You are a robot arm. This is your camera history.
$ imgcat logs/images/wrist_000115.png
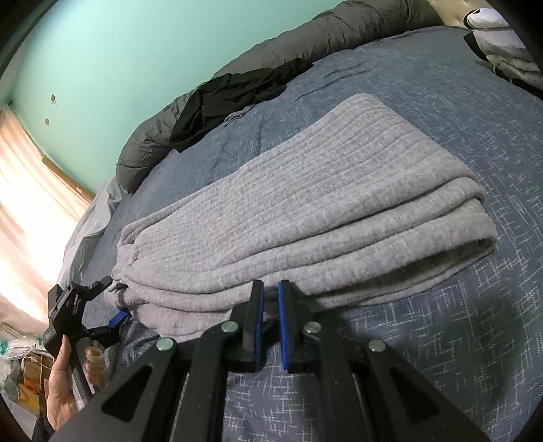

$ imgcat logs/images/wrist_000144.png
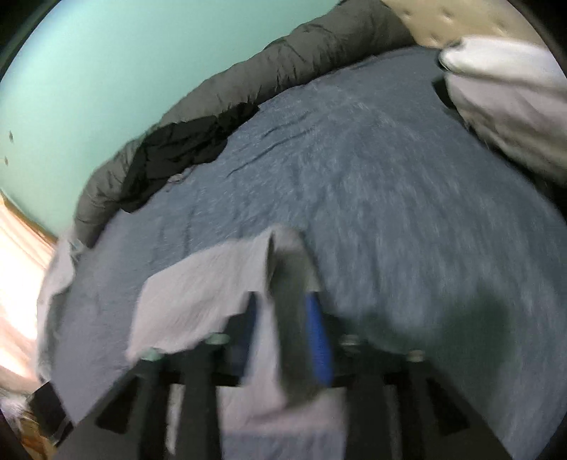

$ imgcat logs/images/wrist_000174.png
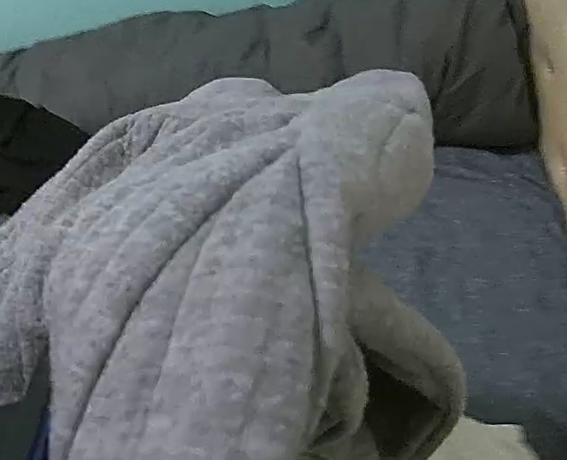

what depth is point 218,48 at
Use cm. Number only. 90.9
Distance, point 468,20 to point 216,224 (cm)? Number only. 70.9
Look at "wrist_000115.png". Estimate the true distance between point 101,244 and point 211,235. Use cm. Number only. 94.0
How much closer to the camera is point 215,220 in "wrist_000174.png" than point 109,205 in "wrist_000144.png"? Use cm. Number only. 64.2
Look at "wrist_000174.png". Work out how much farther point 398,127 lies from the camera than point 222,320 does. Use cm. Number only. 4.5
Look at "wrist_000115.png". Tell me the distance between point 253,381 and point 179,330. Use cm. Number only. 8.6
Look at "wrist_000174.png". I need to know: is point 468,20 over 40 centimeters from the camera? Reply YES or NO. YES
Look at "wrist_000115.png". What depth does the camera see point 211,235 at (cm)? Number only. 19.4
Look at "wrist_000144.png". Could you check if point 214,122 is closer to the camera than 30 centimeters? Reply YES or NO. NO
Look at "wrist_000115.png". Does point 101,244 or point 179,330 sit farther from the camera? point 101,244
